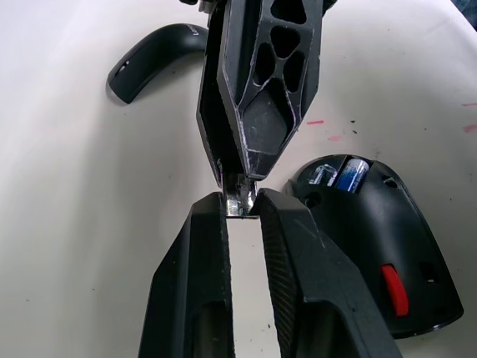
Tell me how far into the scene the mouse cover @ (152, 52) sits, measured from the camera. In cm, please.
Roughly 29.5 centimetres.
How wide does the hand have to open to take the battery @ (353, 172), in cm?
1.2 centimetres, roughly.
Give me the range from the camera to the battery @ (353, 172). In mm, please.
Somewhere near 180 millimetres.
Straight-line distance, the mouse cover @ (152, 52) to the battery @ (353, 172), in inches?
Close to 8.1 inches.
